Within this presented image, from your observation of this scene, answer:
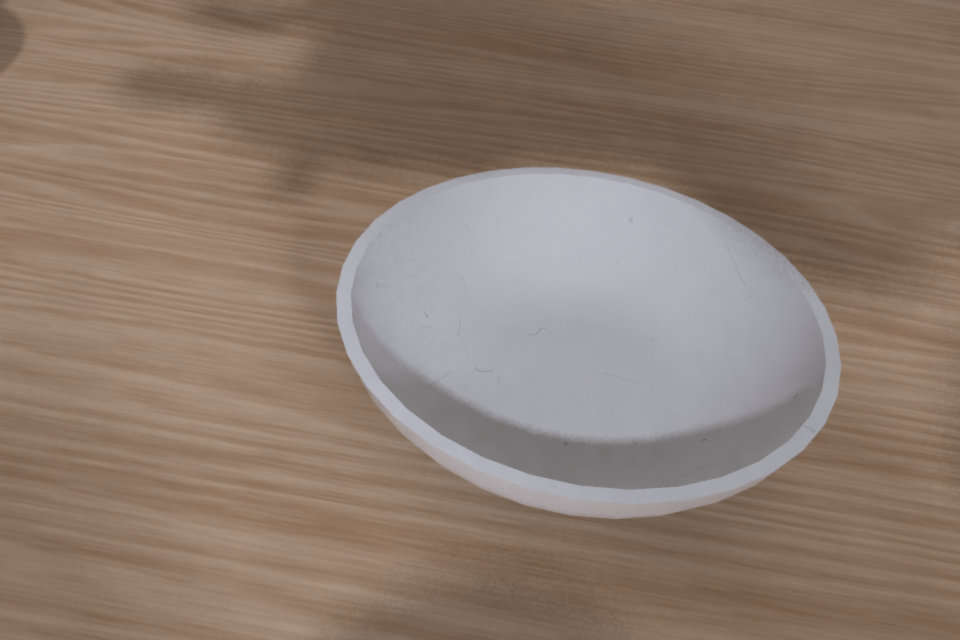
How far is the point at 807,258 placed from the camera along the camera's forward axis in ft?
0.847

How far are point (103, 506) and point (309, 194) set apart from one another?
0.377 feet

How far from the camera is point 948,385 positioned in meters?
0.223

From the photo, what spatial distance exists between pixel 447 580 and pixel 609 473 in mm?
41

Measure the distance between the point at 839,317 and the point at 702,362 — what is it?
5.2 cm

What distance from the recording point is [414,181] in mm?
270

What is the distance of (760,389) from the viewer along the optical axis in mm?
197

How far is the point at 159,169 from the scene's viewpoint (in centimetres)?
26.3

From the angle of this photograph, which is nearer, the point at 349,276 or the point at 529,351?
the point at 349,276

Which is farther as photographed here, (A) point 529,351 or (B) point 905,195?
(B) point 905,195

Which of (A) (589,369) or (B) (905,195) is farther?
(B) (905,195)

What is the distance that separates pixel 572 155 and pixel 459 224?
0.266ft

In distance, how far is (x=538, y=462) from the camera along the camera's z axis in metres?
0.187

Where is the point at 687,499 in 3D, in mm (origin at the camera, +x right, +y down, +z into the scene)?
(35, 31, 153)

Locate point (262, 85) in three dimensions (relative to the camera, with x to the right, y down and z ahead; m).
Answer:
(-0.074, -0.080, 0.306)

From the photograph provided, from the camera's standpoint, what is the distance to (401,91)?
12.29 inches

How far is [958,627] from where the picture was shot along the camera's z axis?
17.1 centimetres

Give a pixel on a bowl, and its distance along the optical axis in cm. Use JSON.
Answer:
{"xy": [587, 341], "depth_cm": 21.7}
